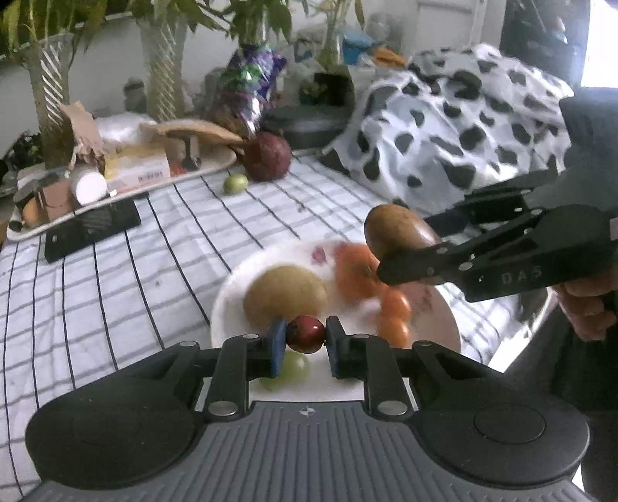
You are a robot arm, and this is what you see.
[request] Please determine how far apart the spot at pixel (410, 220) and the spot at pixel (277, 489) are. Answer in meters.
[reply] Roughly 0.171 meters
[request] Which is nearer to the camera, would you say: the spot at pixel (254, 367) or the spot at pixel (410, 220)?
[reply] The spot at pixel (254, 367)
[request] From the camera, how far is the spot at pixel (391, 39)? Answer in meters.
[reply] Roughly 1.055 meters
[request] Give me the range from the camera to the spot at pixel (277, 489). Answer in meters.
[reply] Roughly 0.037 meters
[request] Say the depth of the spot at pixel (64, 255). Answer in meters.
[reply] Roughly 0.262 meters
